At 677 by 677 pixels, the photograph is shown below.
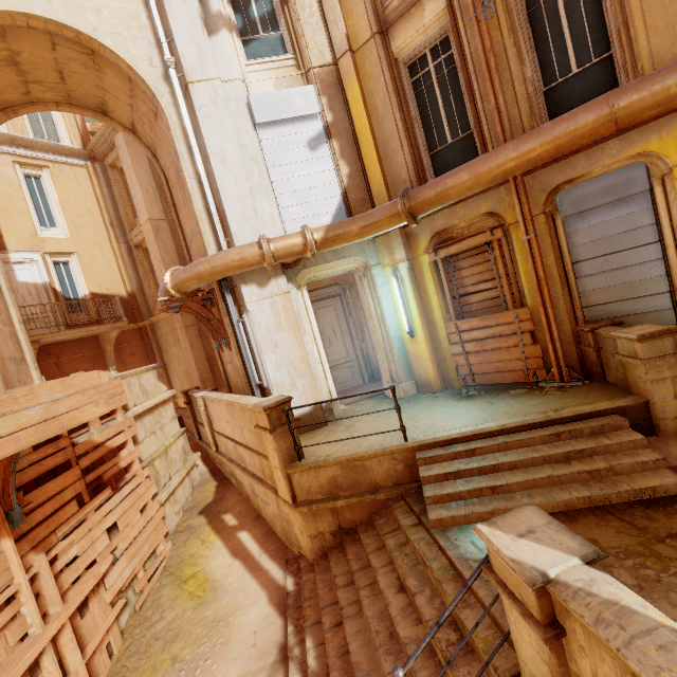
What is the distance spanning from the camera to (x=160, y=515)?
7.69 m

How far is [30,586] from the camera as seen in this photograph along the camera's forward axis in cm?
432

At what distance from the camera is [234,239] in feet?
24.2

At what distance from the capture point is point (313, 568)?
20.0ft

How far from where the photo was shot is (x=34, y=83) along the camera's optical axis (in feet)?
25.3

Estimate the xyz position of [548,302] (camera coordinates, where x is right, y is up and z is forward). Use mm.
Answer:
(3809, 662, 6141)

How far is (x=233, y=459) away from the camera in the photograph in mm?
9156

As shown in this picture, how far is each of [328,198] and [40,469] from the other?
725 centimetres

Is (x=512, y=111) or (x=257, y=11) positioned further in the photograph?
(x=257, y=11)

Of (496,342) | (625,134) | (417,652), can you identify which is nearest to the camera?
(417,652)

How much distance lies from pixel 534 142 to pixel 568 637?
5779mm

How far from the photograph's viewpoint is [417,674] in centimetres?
329

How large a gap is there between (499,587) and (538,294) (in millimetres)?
5208

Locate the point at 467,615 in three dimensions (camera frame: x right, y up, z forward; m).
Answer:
(1.27, -2.73, 3.34)

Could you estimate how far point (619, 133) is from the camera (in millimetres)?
5219

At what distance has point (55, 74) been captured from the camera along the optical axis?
766 centimetres

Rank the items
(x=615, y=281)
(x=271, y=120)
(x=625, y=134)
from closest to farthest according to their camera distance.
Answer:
(x=625, y=134) → (x=615, y=281) → (x=271, y=120)

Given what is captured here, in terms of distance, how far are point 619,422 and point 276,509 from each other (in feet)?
20.6

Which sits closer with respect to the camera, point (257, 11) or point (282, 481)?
point (282, 481)

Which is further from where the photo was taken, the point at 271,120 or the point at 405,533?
the point at 271,120

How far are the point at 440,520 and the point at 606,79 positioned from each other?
24.3 ft

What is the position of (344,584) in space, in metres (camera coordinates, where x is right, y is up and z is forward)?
(0.09, -3.68, 5.06)

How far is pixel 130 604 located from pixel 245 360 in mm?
5021
